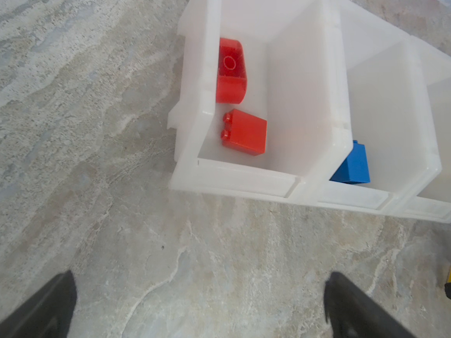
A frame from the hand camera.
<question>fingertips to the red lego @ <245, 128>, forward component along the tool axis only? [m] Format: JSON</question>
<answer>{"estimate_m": 0.160}</answer>
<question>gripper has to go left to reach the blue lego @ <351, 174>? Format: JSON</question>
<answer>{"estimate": false}</answer>
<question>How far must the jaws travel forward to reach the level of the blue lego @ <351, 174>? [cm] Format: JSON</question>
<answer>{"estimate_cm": 15.8}</answer>
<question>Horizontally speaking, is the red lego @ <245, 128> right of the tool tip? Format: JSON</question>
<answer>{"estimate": true}</answer>
